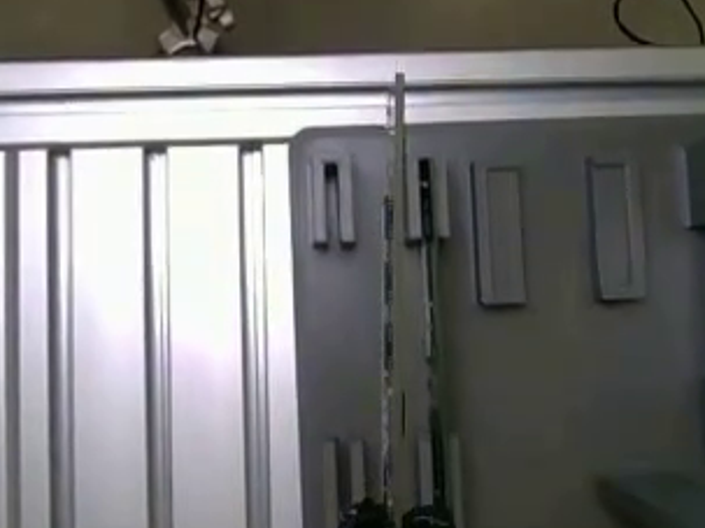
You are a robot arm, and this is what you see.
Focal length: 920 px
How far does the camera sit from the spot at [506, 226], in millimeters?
362

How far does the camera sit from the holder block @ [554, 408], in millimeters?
362

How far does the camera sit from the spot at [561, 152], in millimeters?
371

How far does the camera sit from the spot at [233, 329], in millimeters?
371

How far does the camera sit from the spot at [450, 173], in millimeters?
366

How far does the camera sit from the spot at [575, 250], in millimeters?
367

